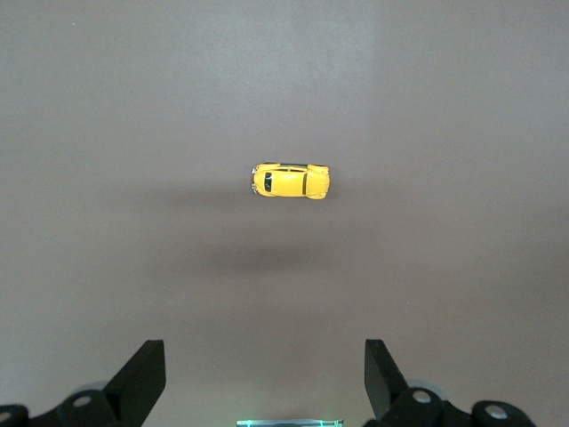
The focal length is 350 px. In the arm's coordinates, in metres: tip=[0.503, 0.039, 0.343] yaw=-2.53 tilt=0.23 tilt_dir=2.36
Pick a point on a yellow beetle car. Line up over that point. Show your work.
Yellow beetle car: pixel (273, 180)
Spot straight below the gripper: (269, 189)
Offset right in the image ≈ 0.006 m
Offset up in the image ≈ 0.013 m
Image right, in the arm's axes = (cos(yaw), sin(yaw)) = (cos(-2.53), sin(-2.53)) = (-0.819, -0.574)
Image up, in the arm's axes = (-sin(yaw), cos(yaw)) = (0.574, -0.819)
Move = offset right · image right + offset up · image up = 0.006 · (-0.819, -0.574) + 0.013 · (0.574, -0.819) = (0.003, -0.014) m
Goal = tip + move = (0.503, 0.039) + (0.003, -0.014) = (0.506, 0.025) m
Length of the move = √(0.003² + (-0.014)²) = 0.014 m
Lined up before moving (within 0.02 m)? 0.014 < 0.02, so yes
